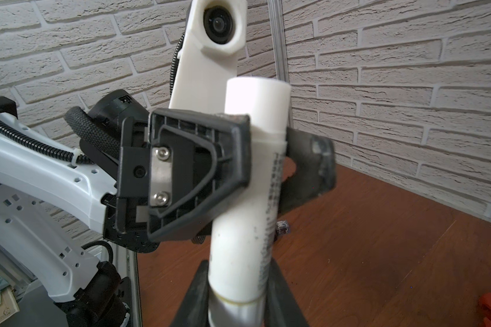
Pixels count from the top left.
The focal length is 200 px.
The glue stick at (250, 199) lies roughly 2 inches from the fingertips.
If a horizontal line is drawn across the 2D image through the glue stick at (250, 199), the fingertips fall below it.
